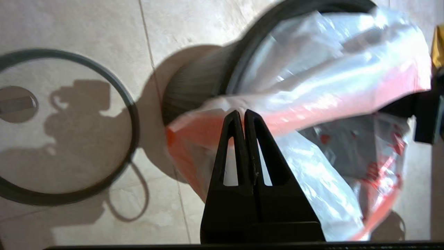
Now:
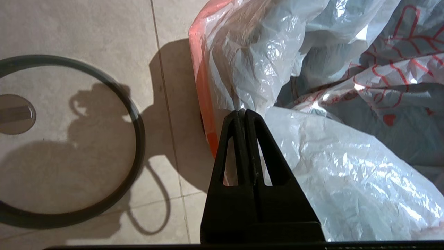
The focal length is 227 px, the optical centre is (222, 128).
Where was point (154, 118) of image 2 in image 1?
[147, 104]
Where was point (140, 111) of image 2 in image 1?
[134, 98]
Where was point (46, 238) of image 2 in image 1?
[55, 215]
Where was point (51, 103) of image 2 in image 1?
[51, 93]
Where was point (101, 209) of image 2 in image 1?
[103, 187]
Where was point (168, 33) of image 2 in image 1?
[156, 26]
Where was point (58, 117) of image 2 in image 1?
[59, 106]
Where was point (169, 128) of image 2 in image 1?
[160, 113]
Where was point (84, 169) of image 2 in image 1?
[85, 152]
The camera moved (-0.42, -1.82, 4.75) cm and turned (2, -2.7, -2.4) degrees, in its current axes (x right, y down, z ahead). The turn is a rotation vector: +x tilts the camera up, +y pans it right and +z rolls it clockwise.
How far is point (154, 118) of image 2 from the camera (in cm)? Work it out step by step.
Match in image 1: (147, 104)
Lens distortion: small
With the camera's turn undone = (147, 104) rotated by (-2, 2.7, 2.4) degrees = (160, 109)
Parallax in y = 109 − 118 = -9 px, too small to triangulate
Depth ≈ 37.9 cm
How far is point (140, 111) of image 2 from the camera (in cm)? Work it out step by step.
Match in image 1: (134, 98)
Lens distortion: small
With the camera's turn undone = (134, 98) rotated by (-2, 2.7, 2.4) degrees = (148, 103)
Parallax in x = 148 − 140 = 8 px, too small to triangulate
Depth ≈ 37.2 cm
